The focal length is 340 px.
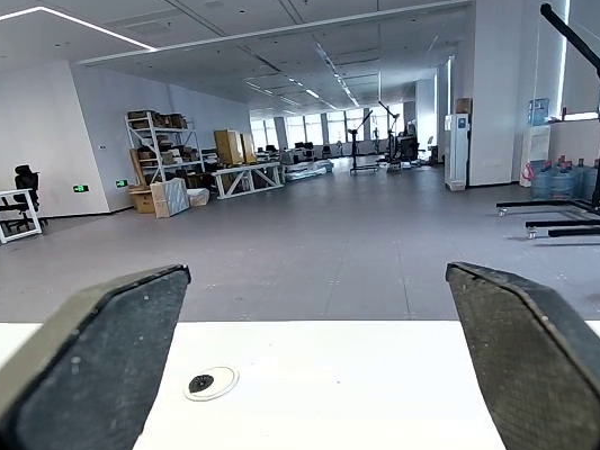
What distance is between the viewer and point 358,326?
1.473ft

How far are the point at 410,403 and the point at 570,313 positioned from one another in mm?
302

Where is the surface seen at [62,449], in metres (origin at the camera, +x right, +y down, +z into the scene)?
(-0.046, 0.043, 0.063)

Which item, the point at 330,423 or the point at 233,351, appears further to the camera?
the point at 233,351

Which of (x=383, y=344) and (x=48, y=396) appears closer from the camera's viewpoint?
(x=48, y=396)

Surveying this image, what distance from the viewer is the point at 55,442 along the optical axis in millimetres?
63

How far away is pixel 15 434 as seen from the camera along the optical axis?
0.190 ft

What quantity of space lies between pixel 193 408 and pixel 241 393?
50 millimetres

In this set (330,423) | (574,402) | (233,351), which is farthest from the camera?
(233,351)

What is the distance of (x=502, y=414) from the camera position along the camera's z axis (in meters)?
0.069

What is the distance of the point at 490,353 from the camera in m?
0.074

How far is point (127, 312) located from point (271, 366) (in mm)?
352

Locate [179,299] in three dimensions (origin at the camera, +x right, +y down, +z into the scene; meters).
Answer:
(-0.033, 0.020, 0.092)

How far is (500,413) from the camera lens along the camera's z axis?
0.229 feet

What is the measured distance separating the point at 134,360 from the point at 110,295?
0.049 feet

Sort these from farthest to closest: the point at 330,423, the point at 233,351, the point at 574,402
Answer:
the point at 233,351, the point at 330,423, the point at 574,402

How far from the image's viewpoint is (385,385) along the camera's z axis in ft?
1.113

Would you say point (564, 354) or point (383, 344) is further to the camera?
point (383, 344)

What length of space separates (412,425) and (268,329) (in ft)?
0.765

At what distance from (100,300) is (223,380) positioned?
34.5 centimetres

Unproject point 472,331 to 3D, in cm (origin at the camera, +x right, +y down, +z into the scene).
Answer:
(4.3, 2.7, 8.3)

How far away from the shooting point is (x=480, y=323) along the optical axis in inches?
3.10

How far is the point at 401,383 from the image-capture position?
34.0cm
